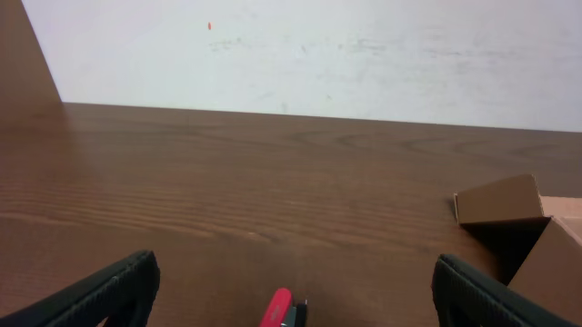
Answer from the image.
[INFO] the box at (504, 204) lateral position vs fingertips: right: 20 cm
[INFO] the box approach depth from the gripper tips: 16 cm
